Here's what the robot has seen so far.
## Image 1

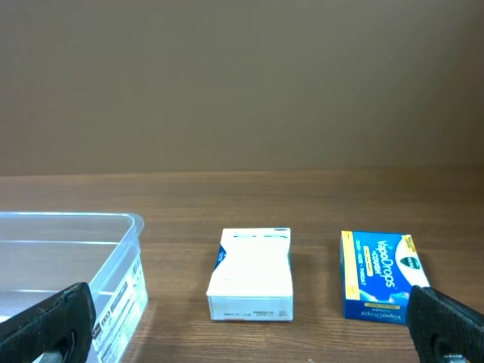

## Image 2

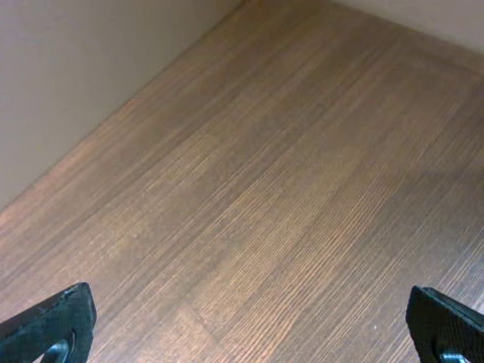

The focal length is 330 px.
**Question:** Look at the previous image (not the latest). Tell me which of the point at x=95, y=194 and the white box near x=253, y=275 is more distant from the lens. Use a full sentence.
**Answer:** Looking at the point at x=95, y=194 and the white box near x=253, y=275, the one further back is the point at x=95, y=194.

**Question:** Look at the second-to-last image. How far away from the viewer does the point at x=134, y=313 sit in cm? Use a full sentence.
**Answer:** The range from the camera to the point at x=134, y=313 is 31.0 cm.

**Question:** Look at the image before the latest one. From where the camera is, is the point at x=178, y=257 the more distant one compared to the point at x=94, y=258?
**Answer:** Yes

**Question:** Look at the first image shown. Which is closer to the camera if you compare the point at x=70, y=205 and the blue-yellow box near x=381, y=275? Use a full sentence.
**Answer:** Comparing how far the point at x=70, y=205 and the blue-yellow box near x=381, y=275 are from the camera, the nearer is the blue-yellow box near x=381, y=275.

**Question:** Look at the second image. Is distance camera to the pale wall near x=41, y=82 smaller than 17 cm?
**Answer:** No

